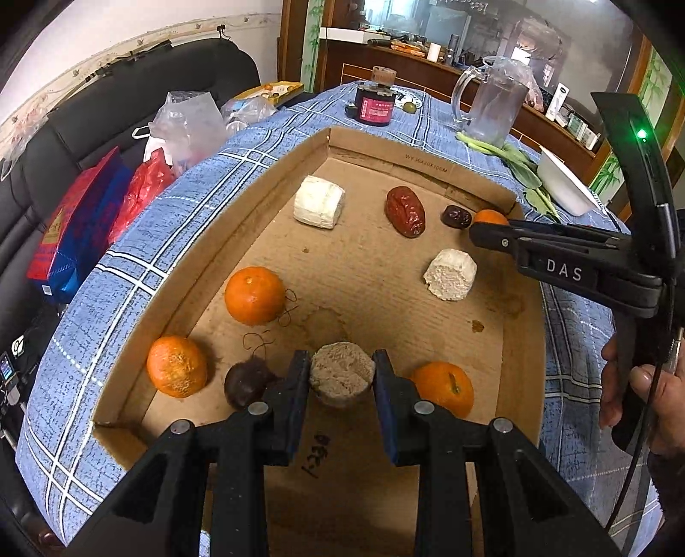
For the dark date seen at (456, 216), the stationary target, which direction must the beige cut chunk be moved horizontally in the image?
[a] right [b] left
[a]
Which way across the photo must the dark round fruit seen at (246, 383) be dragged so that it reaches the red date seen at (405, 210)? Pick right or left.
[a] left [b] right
[b]
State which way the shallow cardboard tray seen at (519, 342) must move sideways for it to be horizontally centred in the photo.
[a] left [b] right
[a]
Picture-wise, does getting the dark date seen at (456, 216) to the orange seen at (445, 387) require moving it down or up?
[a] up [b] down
[b]
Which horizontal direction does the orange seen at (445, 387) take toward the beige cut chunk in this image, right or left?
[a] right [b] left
[b]
